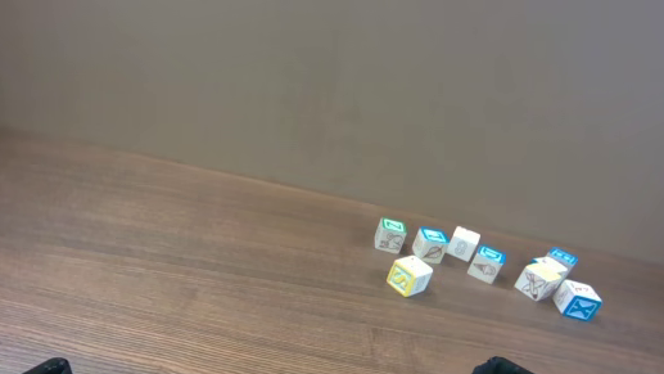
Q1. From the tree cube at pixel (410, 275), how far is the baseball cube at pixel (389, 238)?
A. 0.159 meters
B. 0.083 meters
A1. B. 0.083 meters

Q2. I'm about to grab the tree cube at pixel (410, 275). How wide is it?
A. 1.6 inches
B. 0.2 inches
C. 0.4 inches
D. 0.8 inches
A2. A. 1.6 inches

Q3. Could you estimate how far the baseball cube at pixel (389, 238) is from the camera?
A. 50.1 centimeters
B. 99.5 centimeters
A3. A. 50.1 centimeters

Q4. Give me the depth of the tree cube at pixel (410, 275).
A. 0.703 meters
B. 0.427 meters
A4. B. 0.427 meters

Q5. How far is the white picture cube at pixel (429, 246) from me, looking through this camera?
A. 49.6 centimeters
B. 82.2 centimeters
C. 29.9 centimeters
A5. A. 49.6 centimeters

